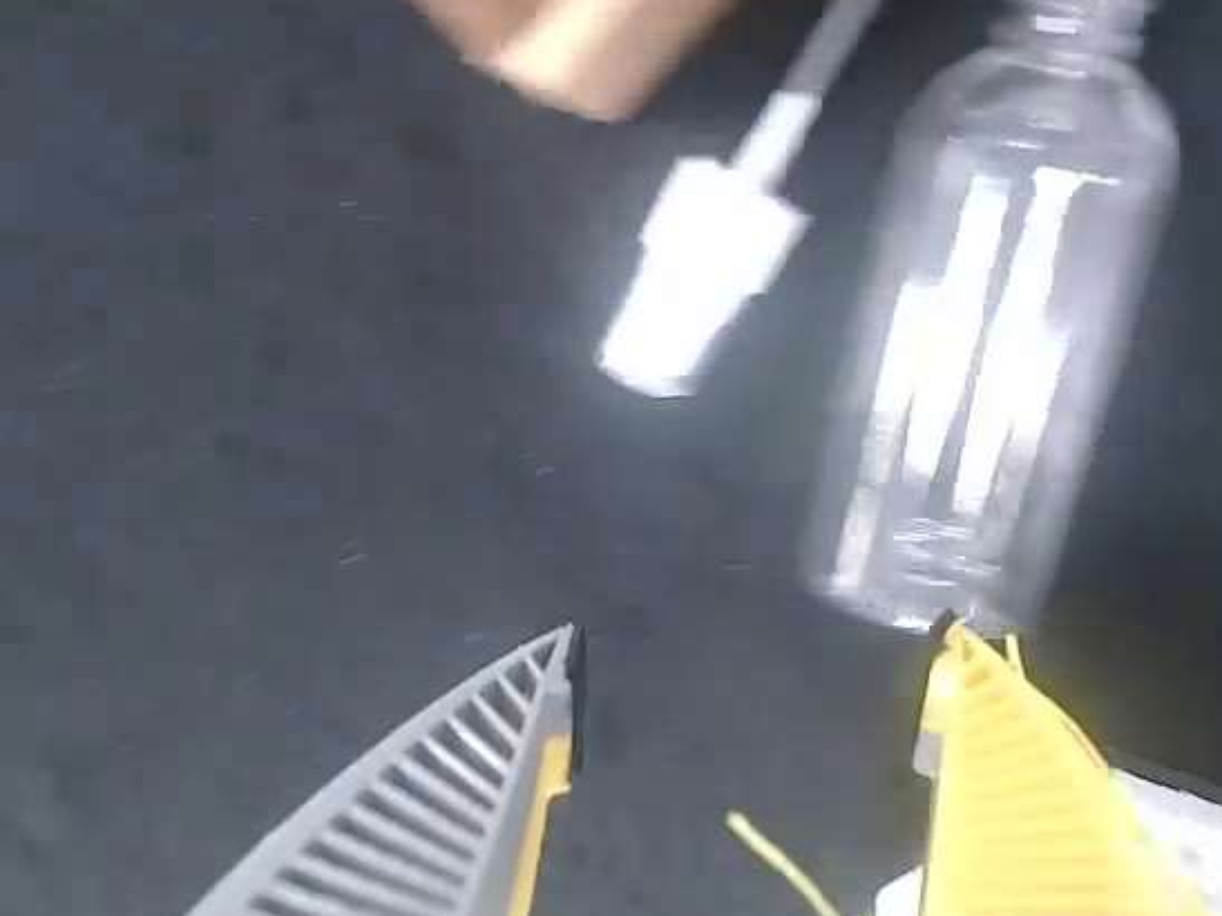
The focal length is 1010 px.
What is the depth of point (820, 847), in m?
0.236
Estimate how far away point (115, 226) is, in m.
0.232
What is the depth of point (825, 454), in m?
0.217
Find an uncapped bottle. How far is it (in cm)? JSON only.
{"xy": [995, 342], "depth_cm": 20.5}
